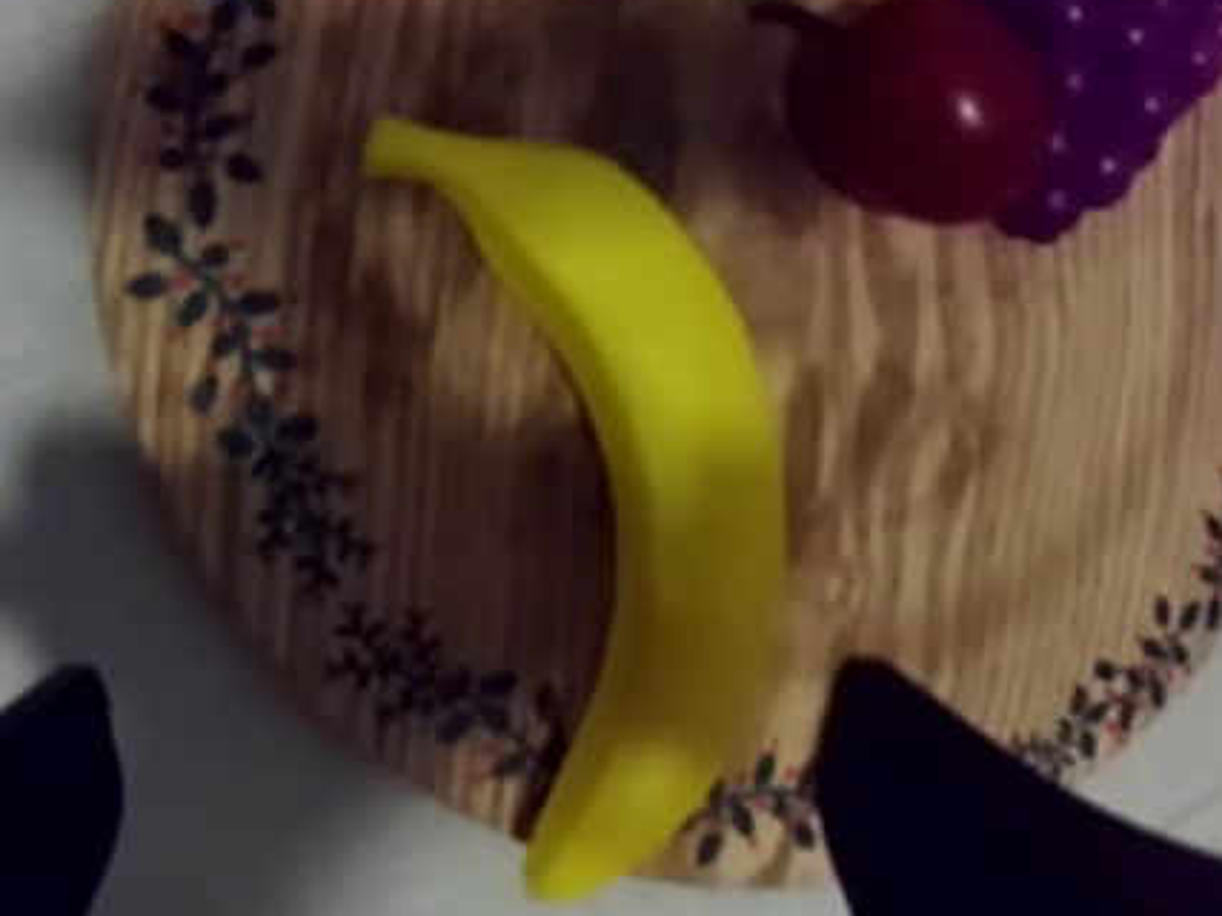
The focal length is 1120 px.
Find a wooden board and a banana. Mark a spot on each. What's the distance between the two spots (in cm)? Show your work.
Wooden board: at (1045, 399), depth: about 23.4 cm
Banana: at (590, 253), depth: about 18.5 cm
Offset in the image plane: about 11.1 cm
Depth offset = 23.4 - 18.5 = 4.9 cm
Straight-line distance = sqrt(offset in the image plane^2 + depth offset^2) = sqrt(11.1^2 + 4.9^2) = 12.1 cm
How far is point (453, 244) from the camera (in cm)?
21.2
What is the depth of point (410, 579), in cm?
21.0
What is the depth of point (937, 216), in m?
0.200
